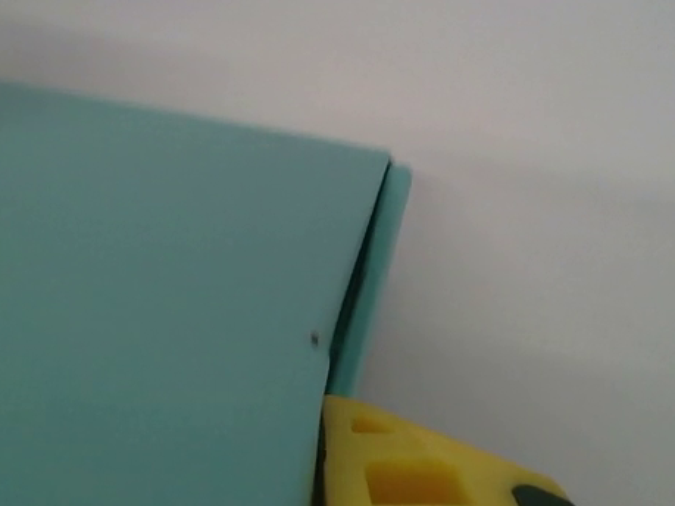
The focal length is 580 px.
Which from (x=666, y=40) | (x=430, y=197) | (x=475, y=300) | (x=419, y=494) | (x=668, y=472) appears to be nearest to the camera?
(x=419, y=494)

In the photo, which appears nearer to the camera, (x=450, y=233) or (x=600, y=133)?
(x=450, y=233)

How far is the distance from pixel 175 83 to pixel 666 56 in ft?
0.73

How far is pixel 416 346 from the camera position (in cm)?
17.6

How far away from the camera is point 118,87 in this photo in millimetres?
239

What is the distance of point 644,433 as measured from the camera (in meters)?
0.16

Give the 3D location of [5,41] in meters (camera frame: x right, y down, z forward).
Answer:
(-0.157, -0.099, 0.256)

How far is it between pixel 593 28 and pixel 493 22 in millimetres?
48

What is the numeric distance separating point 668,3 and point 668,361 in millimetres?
205

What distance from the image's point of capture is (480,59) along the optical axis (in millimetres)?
257

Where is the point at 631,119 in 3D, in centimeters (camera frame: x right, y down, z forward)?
(12.0, -5.5, 23.7)

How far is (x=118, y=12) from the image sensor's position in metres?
0.27

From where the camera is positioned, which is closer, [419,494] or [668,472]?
[419,494]

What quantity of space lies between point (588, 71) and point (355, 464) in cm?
23.9

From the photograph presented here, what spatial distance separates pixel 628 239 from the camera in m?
0.20

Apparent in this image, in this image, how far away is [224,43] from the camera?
259 millimetres

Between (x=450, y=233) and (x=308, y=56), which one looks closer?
(x=450, y=233)

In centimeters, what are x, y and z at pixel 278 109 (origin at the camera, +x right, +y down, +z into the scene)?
(-2.4, -5.9, 23.4)

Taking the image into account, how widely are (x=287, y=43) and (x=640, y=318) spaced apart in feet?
0.60

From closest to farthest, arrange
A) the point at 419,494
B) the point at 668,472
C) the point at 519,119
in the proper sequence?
the point at 419,494, the point at 668,472, the point at 519,119

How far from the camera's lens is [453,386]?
0.556ft

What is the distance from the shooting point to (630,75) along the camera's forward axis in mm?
254

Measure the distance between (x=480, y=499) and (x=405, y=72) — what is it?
0.21 metres
